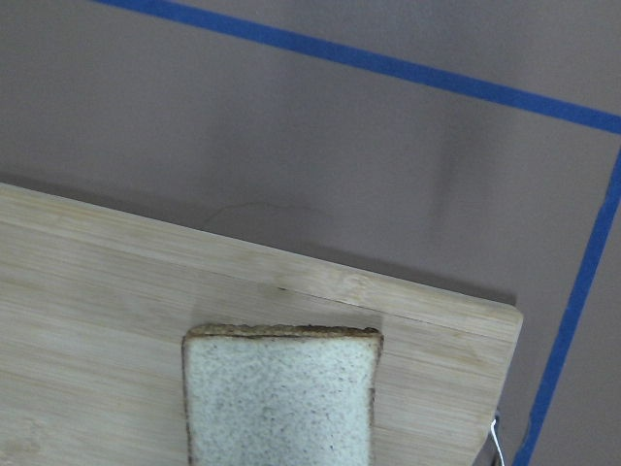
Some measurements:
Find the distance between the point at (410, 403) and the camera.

~258 millimetres

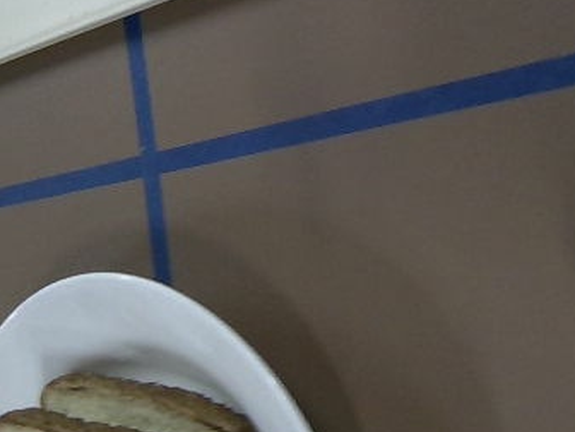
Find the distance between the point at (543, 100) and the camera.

~249 millimetres

